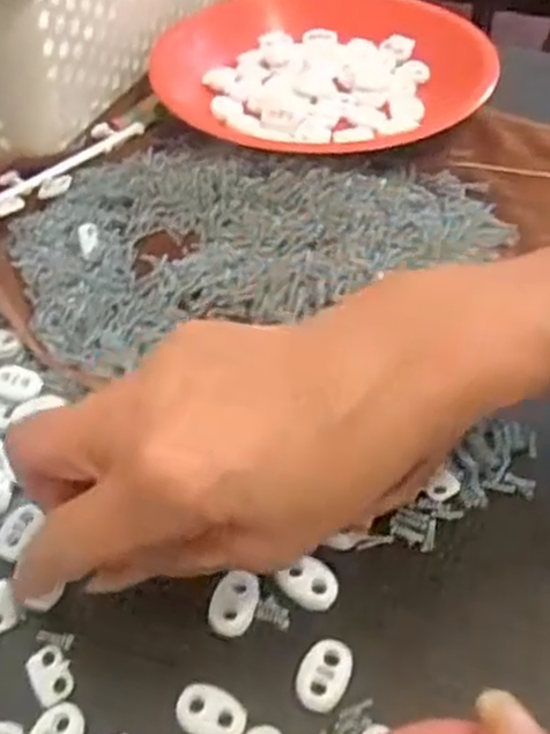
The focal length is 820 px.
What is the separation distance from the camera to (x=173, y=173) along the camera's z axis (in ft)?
1.424

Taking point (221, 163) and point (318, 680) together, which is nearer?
point (318, 680)

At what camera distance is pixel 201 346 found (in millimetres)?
259

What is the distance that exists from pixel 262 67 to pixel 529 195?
0.193 m

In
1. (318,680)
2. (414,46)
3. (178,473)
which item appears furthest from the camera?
(414,46)

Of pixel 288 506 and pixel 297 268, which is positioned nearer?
pixel 288 506

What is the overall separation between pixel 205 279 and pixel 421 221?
0.112 m

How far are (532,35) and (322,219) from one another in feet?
2.973

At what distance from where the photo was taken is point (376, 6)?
532 millimetres

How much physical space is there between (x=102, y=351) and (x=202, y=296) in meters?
0.055

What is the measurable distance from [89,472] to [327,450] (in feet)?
0.252

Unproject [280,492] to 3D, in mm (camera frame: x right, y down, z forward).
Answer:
(1, 35, 236)

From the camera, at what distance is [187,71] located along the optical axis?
0.485m

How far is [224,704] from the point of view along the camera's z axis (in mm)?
270

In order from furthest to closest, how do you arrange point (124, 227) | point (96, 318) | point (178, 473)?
point (124, 227) > point (96, 318) > point (178, 473)

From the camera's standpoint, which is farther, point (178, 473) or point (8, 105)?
point (8, 105)

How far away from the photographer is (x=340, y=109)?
46.8 centimetres

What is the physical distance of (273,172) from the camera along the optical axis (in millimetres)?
420

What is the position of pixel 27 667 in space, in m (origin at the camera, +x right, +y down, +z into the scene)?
(-0.084, 0.101, 0.280)

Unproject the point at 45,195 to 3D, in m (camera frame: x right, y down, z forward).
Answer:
(-0.123, -0.092, 0.425)

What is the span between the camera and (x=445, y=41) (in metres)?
0.491

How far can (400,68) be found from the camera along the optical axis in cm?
49.8

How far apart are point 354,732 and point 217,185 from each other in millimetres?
267
